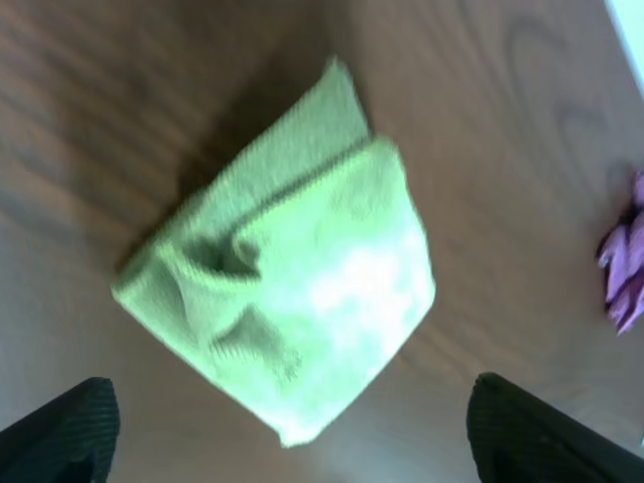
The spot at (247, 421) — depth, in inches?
9.9 inches
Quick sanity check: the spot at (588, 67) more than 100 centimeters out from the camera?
Nope
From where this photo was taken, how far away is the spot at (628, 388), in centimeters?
72.9 centimeters
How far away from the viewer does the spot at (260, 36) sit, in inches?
7.9 inches
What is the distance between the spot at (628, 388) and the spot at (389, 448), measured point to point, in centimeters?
57.7 centimeters
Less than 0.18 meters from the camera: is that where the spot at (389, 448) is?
Nope
